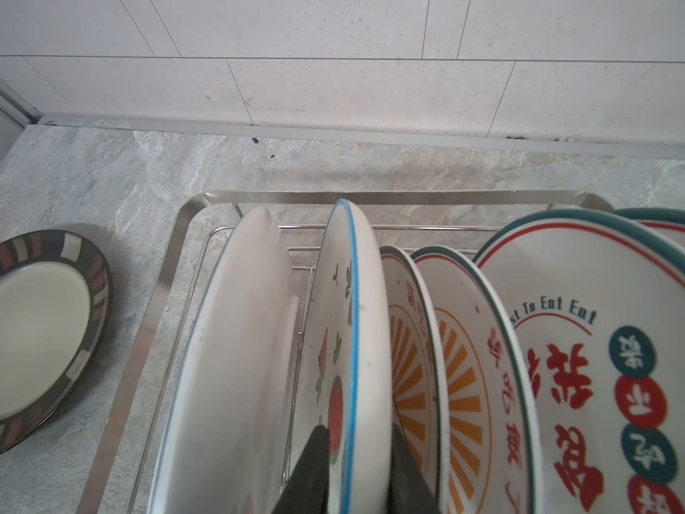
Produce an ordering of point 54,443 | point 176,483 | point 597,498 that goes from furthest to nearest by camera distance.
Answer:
point 54,443 > point 597,498 > point 176,483

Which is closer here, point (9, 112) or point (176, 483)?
point (176, 483)

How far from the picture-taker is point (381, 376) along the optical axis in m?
0.071

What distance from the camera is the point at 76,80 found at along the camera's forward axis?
0.445 metres

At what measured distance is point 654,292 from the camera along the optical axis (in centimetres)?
9.6

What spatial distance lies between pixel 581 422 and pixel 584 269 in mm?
65

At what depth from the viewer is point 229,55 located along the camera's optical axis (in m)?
0.371

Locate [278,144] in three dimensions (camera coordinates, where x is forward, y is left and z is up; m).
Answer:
(0.400, 0.086, 0.140)

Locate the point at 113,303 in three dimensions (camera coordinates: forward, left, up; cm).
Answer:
(32.7, 25.7, -4.9)

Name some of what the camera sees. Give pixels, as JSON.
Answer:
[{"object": "blue-rimmed plate", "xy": [343, 289]}]

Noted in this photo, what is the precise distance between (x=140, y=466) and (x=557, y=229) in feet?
1.153

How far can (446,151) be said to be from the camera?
0.362 meters

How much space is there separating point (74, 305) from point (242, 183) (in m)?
0.220

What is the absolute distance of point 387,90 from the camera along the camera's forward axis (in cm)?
36.7

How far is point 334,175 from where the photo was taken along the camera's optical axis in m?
0.367

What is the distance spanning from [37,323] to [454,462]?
42.1 cm

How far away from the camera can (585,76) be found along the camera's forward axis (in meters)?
0.312

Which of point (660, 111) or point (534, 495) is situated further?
point (660, 111)
